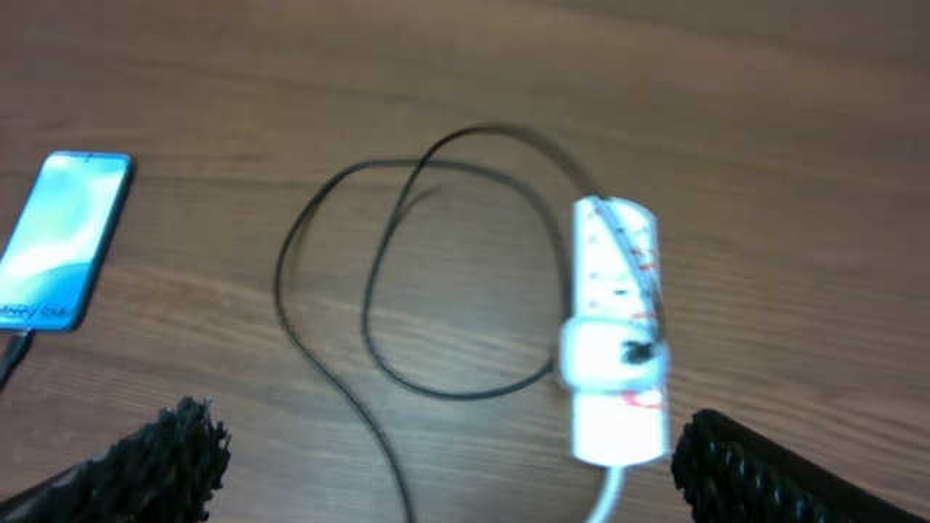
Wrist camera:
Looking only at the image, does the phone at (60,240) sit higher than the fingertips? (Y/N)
Y.
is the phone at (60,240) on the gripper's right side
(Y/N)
N.
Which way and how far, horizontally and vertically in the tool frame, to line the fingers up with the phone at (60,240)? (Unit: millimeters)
Left: 335 millimetres, then down: 76 millimetres.
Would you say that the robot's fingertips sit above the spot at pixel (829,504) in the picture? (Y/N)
Y.
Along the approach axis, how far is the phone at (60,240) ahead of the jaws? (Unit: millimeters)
~285 millimetres.
